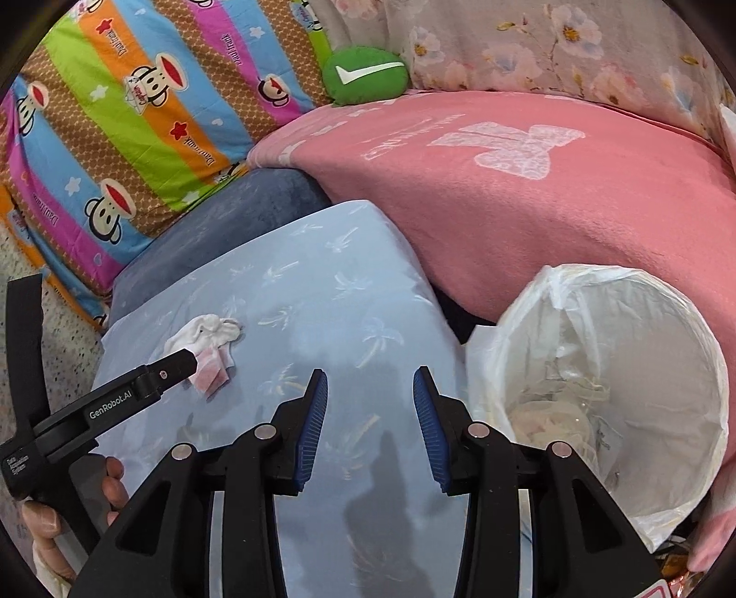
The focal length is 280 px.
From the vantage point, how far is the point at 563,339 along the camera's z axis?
256 millimetres

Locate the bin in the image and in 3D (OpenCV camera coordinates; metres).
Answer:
(612, 285), at (0.237, -0.023, 0.204)

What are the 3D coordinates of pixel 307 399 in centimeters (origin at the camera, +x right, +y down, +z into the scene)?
(-2.2, 3.2, 9.7)

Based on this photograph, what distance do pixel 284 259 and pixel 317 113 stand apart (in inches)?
35.30

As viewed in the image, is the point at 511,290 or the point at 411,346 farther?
the point at 511,290

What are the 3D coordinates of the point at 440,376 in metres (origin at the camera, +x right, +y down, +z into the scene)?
(0.054, 0.051, 0.210)

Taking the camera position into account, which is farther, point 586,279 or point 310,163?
point 310,163

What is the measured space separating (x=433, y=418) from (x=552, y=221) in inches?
10.93

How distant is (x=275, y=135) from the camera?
0.881 metres

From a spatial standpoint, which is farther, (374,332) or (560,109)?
(560,109)

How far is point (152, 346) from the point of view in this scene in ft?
1.197

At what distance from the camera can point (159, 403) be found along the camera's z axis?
27.6 cm

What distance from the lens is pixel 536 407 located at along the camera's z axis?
1.016 ft

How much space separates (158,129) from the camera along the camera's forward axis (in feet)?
1.954

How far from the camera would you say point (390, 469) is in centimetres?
17.3

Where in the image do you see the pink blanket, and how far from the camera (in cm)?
(552,207), 25.0 cm

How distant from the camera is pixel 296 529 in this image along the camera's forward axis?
15.6cm

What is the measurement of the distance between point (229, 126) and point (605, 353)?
1179 millimetres

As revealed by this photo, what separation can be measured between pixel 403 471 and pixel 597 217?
0.984 ft
